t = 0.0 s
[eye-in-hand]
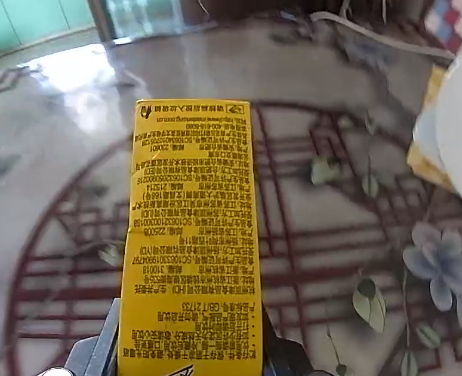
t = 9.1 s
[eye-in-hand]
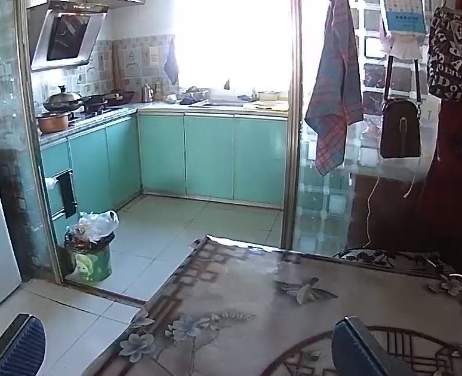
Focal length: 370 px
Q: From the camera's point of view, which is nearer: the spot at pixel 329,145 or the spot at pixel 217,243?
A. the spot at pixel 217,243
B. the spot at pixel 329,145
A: A. the spot at pixel 217,243
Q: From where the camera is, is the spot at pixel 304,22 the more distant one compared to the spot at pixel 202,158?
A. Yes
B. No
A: B. No
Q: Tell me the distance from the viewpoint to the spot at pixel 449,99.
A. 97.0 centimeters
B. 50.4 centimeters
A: A. 97.0 centimeters
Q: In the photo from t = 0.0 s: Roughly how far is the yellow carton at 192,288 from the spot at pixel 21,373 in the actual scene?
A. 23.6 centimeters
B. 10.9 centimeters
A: A. 23.6 centimeters
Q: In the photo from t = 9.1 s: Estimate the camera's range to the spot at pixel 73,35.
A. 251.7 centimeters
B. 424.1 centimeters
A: A. 251.7 centimeters
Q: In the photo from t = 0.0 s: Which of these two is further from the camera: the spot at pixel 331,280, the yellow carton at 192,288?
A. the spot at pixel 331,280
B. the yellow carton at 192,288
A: A. the spot at pixel 331,280
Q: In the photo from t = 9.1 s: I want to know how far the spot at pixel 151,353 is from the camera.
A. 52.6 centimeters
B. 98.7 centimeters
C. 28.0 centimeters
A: A. 52.6 centimeters
